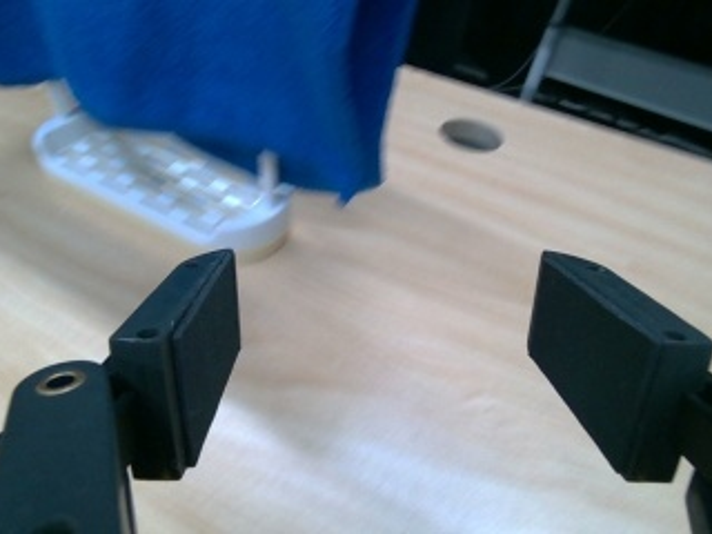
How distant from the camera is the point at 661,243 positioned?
31.1 centimetres

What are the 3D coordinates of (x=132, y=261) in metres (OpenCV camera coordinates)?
(-0.118, -0.003, 0.251)

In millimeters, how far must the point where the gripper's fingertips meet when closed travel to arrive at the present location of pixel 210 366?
44

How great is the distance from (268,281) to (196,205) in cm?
6.2

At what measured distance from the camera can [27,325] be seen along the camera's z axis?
217mm

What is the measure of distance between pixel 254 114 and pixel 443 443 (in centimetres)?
16.2

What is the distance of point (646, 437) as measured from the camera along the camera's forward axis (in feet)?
0.240

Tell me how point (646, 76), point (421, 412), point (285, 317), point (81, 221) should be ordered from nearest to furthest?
1. point (421, 412)
2. point (285, 317)
3. point (81, 221)
4. point (646, 76)

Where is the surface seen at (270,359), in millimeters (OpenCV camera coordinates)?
(-39, 42, 218)

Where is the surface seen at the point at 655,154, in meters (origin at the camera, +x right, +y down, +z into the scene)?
(0.241, -0.091, 0.392)

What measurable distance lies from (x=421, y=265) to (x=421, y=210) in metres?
0.051

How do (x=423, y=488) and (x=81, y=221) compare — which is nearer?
(x=423, y=488)

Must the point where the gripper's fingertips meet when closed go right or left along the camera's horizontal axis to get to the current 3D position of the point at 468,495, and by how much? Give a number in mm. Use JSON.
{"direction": "right", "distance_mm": 36}

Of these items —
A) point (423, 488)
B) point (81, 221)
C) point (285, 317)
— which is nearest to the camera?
point (423, 488)

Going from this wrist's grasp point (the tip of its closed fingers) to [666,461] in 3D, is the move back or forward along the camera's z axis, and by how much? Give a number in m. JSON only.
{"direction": "back", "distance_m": 0.038}

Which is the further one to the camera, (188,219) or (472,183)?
(472,183)

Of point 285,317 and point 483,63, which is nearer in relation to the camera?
point 285,317

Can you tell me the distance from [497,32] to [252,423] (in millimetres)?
1972

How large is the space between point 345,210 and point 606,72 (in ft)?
4.725

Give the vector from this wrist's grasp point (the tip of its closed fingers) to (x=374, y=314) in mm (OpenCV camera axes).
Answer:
(3, 17, 130)

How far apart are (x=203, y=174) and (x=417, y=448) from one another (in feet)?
0.650

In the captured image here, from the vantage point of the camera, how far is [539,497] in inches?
7.37

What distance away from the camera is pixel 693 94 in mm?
1338

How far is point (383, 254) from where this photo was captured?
275mm

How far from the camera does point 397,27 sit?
7.09 inches

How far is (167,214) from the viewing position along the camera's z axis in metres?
0.257

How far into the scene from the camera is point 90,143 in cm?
29.8
